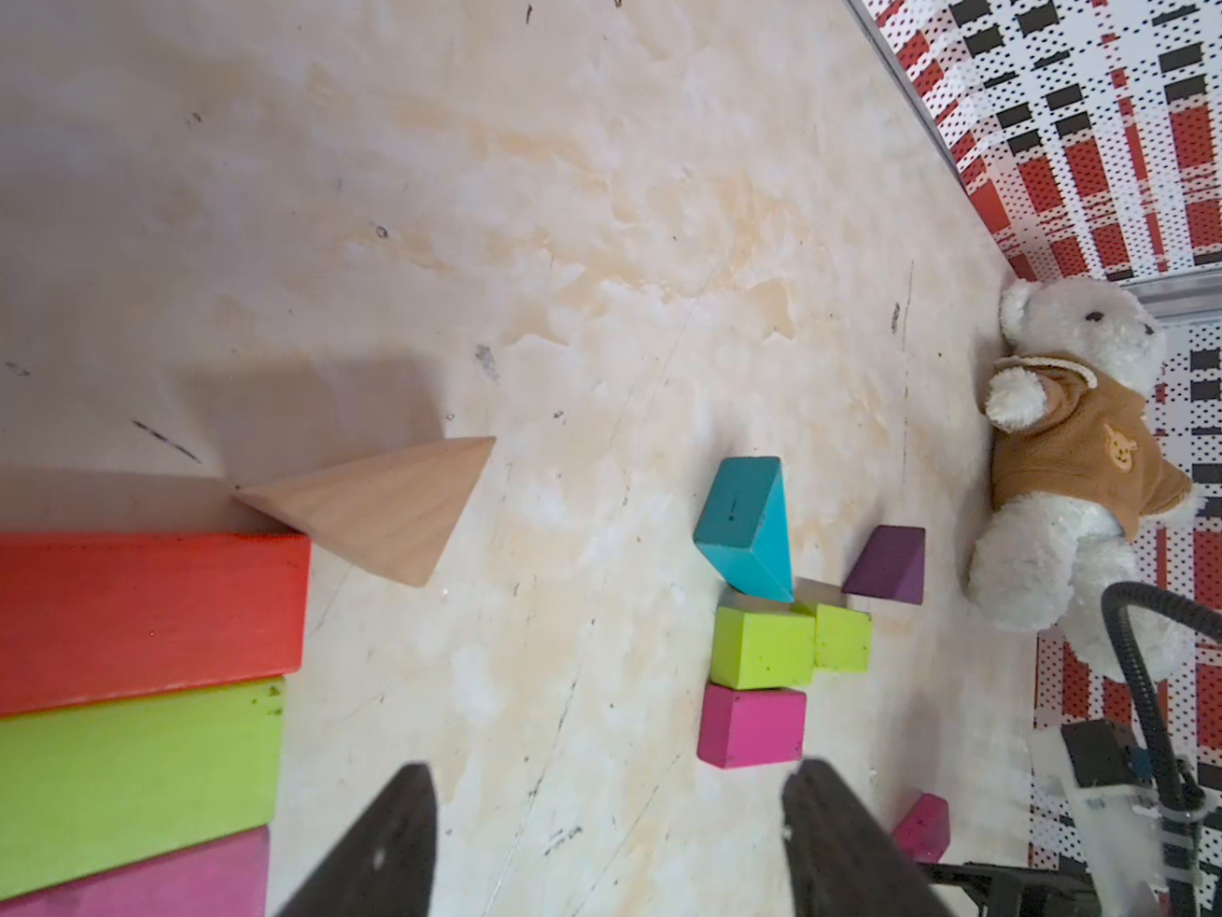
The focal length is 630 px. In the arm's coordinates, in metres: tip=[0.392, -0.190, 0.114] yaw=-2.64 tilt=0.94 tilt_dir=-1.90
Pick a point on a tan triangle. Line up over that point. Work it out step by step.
Tan triangle: pixel (383, 504)
Going straight down, the gripper lands at: (343, 679)
Offset right in the image ≈ -0.006 m (measured parallel to the ground, though from here the point appears right of the landing spot)
Offset up in the image ≈ 0.042 m
Image right, in the arm's axes = (cos(yaw), sin(yaw)) = (cos(-2.64), sin(-2.64)) = (-0.877, -0.481)
Image up, in the arm's axes = (-sin(yaw), cos(yaw)) = (0.481, -0.877)
Move = offset right × image right + offset up × image up = -0.006 × (-0.877, -0.481) + 0.042 × (0.481, -0.877) = (0.025, -0.034) m
New position = tip + move = (0.392, -0.190) + (0.025, -0.034) = (0.417, -0.224) m
Distance to move = √(0.025² + (-0.034)²) = 0.042 m
Lined up to begin with (within 0.02 m)? 0.042 ≥ 0.02, so no
